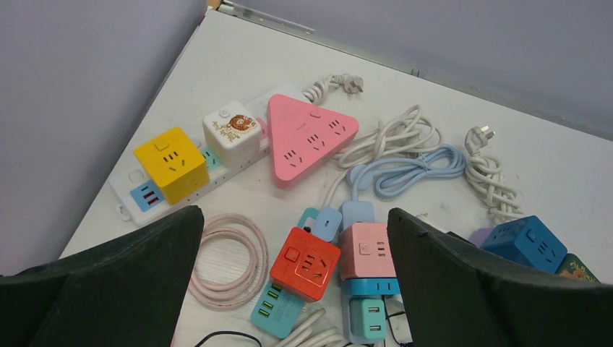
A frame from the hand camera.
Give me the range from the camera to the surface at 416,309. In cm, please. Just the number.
11.1
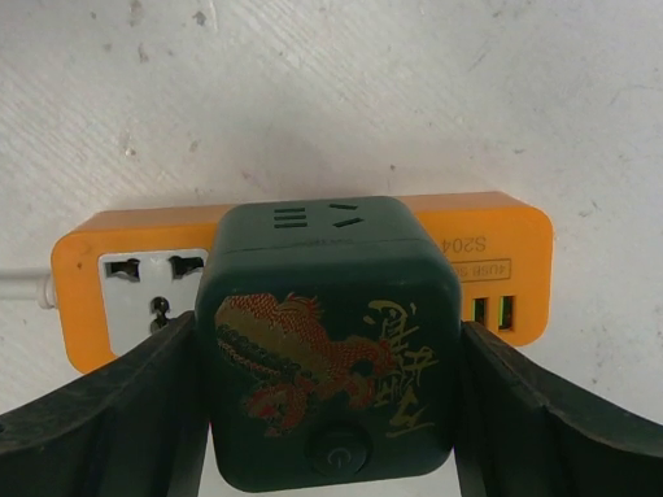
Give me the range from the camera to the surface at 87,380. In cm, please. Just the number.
9.6
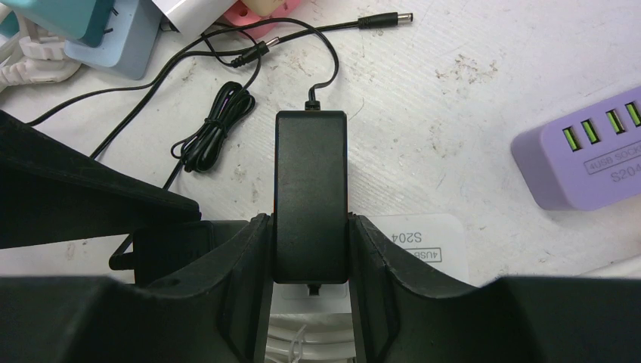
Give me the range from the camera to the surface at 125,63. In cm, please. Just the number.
21.5
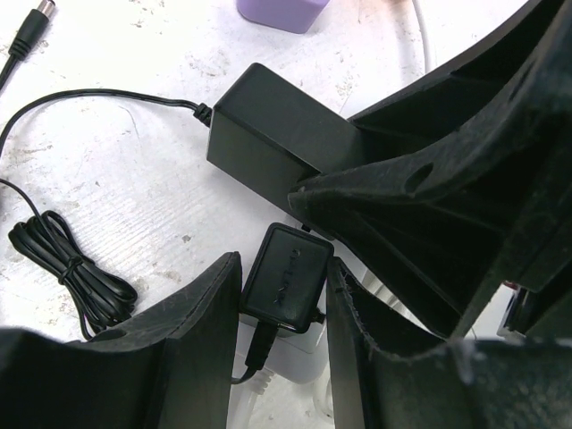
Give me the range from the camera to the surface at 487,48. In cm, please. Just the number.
10.9
